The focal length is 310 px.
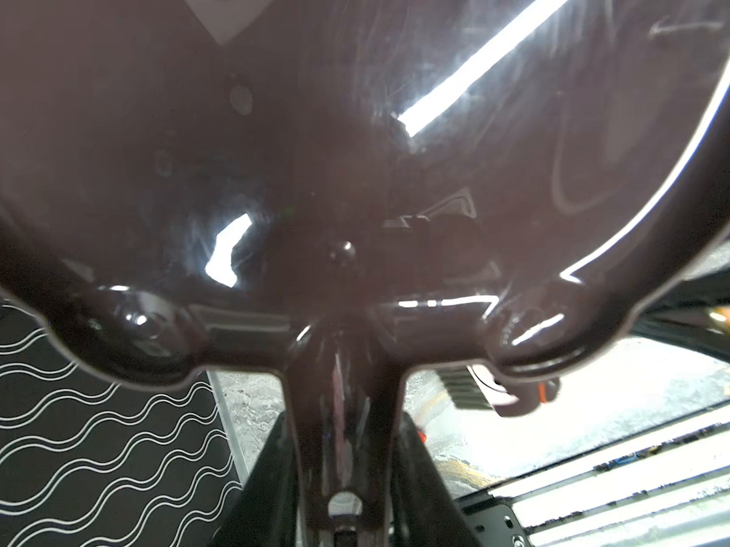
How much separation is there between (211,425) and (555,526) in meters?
0.505

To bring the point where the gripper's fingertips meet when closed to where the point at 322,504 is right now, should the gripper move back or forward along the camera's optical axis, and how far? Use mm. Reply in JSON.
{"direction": "back", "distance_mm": 35}

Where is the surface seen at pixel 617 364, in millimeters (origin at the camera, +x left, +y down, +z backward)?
(-259, 88, -335)

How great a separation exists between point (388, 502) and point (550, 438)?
371 mm

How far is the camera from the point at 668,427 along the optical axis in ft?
1.049

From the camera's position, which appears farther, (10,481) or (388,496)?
(10,481)

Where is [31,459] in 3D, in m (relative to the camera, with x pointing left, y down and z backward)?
(0.370, 0.193, -0.328)

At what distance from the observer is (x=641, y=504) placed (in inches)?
12.68

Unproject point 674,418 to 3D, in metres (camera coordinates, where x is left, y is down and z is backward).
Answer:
(-0.297, 0.130, -0.319)

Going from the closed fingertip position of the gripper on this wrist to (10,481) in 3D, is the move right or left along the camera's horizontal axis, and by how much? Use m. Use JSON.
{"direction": "left", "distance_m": 0.363}

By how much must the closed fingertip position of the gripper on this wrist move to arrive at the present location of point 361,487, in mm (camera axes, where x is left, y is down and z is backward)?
(-5, -5, 31)

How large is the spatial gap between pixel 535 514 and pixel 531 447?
64mm

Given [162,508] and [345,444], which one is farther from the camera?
[162,508]

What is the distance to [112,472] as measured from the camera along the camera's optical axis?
1.263 feet

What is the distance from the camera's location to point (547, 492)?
350 mm

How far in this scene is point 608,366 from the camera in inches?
13.29

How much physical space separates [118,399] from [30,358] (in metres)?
0.114

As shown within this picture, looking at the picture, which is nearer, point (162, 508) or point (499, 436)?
point (499, 436)

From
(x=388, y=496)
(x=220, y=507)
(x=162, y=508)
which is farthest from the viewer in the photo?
(x=220, y=507)

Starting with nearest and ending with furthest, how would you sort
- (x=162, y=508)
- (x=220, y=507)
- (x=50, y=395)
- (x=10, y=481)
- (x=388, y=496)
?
1. (x=388, y=496)
2. (x=10, y=481)
3. (x=50, y=395)
4. (x=162, y=508)
5. (x=220, y=507)

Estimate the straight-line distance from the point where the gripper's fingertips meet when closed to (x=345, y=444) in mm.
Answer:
28

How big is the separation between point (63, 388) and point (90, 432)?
2.48 inches

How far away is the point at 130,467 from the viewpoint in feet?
1.327

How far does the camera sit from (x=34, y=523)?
0.311 metres

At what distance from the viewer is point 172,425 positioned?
0.477 metres

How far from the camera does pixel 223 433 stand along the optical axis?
54.4cm

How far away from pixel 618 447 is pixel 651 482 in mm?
34
